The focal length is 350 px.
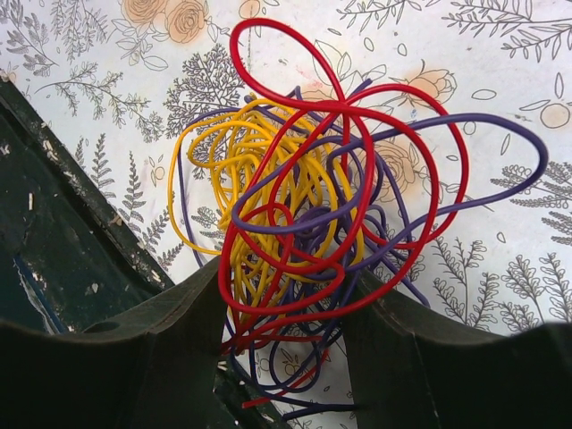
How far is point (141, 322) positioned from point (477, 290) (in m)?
0.120

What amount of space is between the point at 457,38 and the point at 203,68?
0.128 meters

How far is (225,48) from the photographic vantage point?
0.190 metres

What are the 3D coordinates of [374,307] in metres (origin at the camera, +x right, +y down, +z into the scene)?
(0.022, 0.023, 0.089)

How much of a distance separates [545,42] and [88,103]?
0.250 meters

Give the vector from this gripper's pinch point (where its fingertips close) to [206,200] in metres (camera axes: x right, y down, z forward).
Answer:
(-0.041, -0.029, 0.038)

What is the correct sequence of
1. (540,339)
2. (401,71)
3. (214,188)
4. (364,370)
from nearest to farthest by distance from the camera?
1. (540,339)
2. (364,370)
3. (401,71)
4. (214,188)

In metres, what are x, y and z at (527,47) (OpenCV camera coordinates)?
(0.093, -0.066, 0.134)

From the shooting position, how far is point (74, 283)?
0.229 m

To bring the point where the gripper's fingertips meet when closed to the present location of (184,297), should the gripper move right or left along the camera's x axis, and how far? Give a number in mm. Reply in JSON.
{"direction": "left", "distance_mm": 27}

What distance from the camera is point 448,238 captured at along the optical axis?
0.140 m

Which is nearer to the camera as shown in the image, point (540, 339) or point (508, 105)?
point (540, 339)

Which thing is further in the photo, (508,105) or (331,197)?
(508,105)

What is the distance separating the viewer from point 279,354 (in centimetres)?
16.5

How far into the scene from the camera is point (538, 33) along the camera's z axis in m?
0.133

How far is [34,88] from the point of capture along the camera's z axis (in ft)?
0.838

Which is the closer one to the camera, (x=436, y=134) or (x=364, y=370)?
(x=364, y=370)

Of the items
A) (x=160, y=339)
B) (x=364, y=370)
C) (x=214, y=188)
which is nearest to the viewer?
(x=160, y=339)

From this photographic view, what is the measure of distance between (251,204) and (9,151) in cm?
25.8

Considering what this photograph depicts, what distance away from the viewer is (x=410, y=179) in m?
0.147

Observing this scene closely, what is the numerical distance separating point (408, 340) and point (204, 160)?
15.3cm

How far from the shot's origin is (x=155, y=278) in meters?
0.215

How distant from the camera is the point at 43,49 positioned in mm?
255

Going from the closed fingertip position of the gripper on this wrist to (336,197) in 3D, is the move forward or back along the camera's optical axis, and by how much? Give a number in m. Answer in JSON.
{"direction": "back", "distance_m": 0.038}

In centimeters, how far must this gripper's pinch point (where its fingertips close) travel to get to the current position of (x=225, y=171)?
6.0

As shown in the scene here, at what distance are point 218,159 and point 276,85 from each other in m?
0.048

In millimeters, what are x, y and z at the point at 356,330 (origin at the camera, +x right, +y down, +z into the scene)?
(22, 35, 109)
